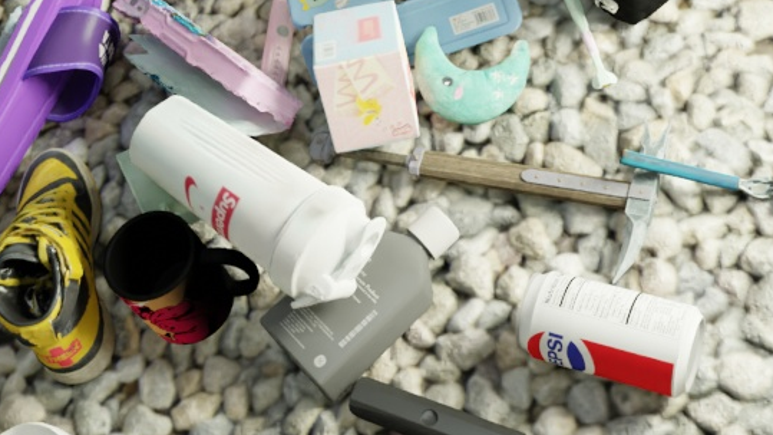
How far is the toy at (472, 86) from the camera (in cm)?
118.7
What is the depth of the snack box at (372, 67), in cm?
117.0
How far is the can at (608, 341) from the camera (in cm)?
101.5
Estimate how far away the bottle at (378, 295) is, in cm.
110.0
